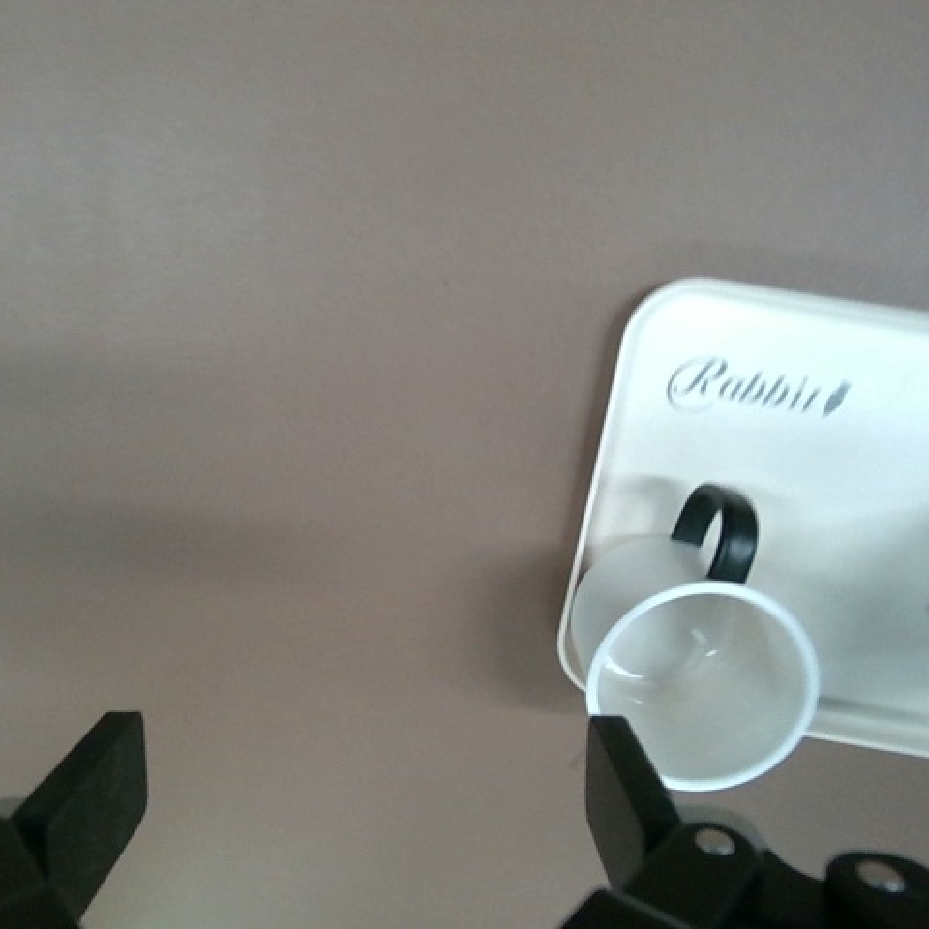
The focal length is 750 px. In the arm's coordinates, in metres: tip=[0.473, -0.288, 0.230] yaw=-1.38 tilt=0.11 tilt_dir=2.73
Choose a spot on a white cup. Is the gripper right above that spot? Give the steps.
White cup: pixel (691, 657)
Spot straight below the gripper: (422, 509)
Error right in the picture ≈ 0.143 m
Error up in the picture ≈ -0.082 m
Picture right, in the arm's axes = (cos(yaw), sin(yaw)) = (cos(-1.38), sin(-1.38)) = (0.190, -0.982)
Picture up, in the arm's axes = (-sin(yaw), cos(yaw)) = (0.982, 0.190)
Move = error right × picture right + error up × picture up = 0.143 × (0.190, -0.982) + (-0.082) × (0.982, 0.190) = (-0.053, -0.156) m
New position = tip + move = (0.473, -0.288) + (-0.053, -0.156) = (0.420, -0.444) m
Length of the move = √((-0.053)² + (-0.156)²) = 0.165 m
Lined up (within 0.02 m)? 0.165 ≥ 0.02, so no
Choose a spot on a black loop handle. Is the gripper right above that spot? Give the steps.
Black loop handle: pixel (740, 527)
Spot straight below the gripper: (422, 509)
Error right in the picture ≈ 0.137 m
Error up in the picture ≈ 0.009 m (measured parallel to the ground, though from here the point appears below the landing spot)
Picture right, in the arm's axes = (cos(yaw), sin(yaw)) = (cos(-1.38), sin(-1.38)) = (0.190, -0.982)
Picture up, in the arm's axes = (-sin(yaw), cos(yaw)) = (0.982, 0.190)
Move = error right × picture right + error up × picture up = 0.137 × (0.190, -0.982) + 0.009 × (0.982, 0.190) = (0.035, -0.133) m
New position = tip + move = (0.473, -0.288) + (0.035, -0.133) = (0.508, -0.421) m
Length of the move = √(0.035² + (-0.133)²) = 0.138 m
Lined up (within 0.02 m)? 0.138 ≥ 0.02, so no
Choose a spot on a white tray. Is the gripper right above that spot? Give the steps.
White tray: pixel (877, 463)
Spot straight below the gripper: (422, 509)
Error right in the picture ≈ 0.230 m
Error up in the picture ≈ 0.023 m
Picture right, in the arm's axes = (cos(yaw), sin(yaw)) = (cos(-1.38), sin(-1.38)) = (0.190, -0.982)
Picture up, in the arm's axes = (-sin(yaw), cos(yaw)) = (0.982, 0.190)
Move = error right × picture right + error up × picture up = 0.230 × (0.190, -0.982) + 0.023 × (0.982, 0.190) = (0.066, -0.221) m
New position = tip + move = (0.473, -0.288) + (0.066, -0.221) = (0.539, -0.509) m
Length of the move = √(0.066² + (-0.221)²) = 0.231 m
Lined up (within 0.02 m)? 0.231 ≥ 0.02, so no
